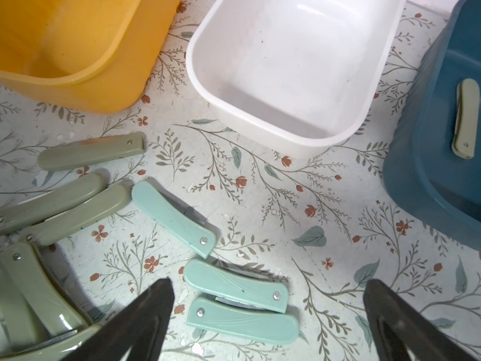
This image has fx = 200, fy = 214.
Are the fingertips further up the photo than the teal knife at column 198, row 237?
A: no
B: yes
A

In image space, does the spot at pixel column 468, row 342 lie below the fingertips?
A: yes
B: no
A

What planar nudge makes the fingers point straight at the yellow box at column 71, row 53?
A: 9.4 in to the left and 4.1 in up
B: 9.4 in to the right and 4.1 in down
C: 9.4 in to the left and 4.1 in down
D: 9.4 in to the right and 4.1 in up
A

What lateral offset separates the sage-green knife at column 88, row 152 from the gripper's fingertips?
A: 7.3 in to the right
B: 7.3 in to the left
B

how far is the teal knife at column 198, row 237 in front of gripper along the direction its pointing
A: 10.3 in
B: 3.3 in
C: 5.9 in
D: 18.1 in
B

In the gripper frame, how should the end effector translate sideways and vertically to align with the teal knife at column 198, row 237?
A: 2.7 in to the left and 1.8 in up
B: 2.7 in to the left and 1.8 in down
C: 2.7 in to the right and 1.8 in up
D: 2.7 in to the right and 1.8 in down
B

